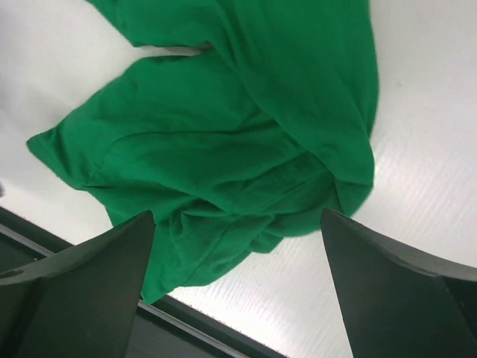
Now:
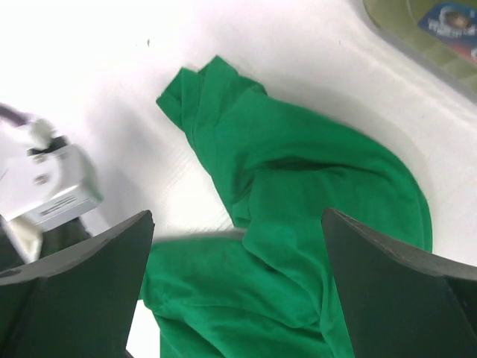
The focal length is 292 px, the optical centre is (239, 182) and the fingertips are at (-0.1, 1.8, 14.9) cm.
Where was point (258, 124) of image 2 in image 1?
out of view
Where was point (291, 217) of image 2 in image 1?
out of view
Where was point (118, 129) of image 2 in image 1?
out of view
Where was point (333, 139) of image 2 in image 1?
out of view
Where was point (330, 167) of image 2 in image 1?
out of view
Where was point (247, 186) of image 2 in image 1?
out of view
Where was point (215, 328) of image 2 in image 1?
[141, 157]
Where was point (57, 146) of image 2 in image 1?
out of view
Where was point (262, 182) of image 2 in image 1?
out of view
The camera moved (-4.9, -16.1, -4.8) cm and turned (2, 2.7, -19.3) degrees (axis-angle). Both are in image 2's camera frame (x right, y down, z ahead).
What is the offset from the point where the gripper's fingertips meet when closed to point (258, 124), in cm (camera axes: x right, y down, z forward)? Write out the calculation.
Match in image 1: out of view, so can't triangulate
Depth by eye ≈ 24.8 cm
Right of the camera = (x − centre x) × depth ÷ focal length = (258 − 239) × 24.8 ÷ 292 = 1.6 cm
Down from the camera = (y − centre y) × depth ÷ focal length = (124 − 182) × 24.8 ÷ 292 = -4.9 cm
Offset = (right, down, depth) − fingertips = (1.6, -4.9, 24.8) − (-0.1, 1.8, 14.9) = (1.7, -6.7, 9.9) cm
Between the fingers? no
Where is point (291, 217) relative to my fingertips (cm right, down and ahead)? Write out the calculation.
Match in image 1: out of view, so can't triangulate
Depth by eye ≈ 22.7 cm
Right of the camera = (x − centre x) × depth ÷ focal length = (291 − 239) × 22.7 ÷ 292 = 4.0 cm
Down from the camera = (y − centre y) × depth ÷ focal length = (217 − 182) × 22.7 ÷ 292 = 2.7 cm
Offset = (right, down, depth) − fingertips = (4.0, 2.7, 22.7) − (-0.1, 1.8, 14.9) = (4.1, 0.9, 7.8) cm
Between the fingers? no
